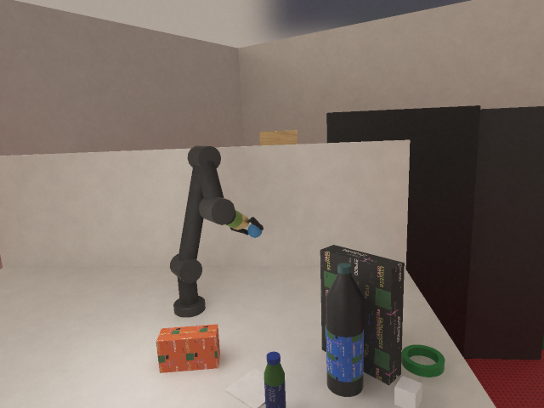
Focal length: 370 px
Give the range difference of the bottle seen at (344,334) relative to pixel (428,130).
-1.19 m
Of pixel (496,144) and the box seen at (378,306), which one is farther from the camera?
pixel (496,144)
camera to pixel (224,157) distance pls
1.64 m
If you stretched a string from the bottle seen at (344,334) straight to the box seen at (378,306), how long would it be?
0.11 m
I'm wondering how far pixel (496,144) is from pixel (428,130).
0.38 m
